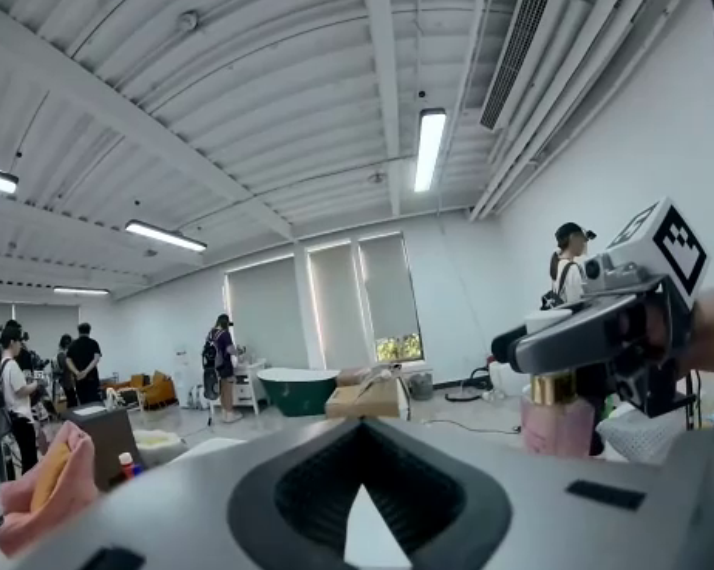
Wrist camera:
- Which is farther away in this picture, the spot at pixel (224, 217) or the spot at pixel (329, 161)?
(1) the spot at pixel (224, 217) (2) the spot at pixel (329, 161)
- 1
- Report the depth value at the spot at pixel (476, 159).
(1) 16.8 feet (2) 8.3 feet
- 2
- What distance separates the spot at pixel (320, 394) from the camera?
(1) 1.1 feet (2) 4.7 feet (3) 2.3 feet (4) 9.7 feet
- 4
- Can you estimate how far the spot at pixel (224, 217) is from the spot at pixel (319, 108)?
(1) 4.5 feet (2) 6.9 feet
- 2
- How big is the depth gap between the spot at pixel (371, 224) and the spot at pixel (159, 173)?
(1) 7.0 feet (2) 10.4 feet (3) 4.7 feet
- 1
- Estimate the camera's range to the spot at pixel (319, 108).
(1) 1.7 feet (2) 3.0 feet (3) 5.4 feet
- 3
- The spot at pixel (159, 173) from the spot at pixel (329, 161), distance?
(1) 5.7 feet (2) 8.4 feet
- 1
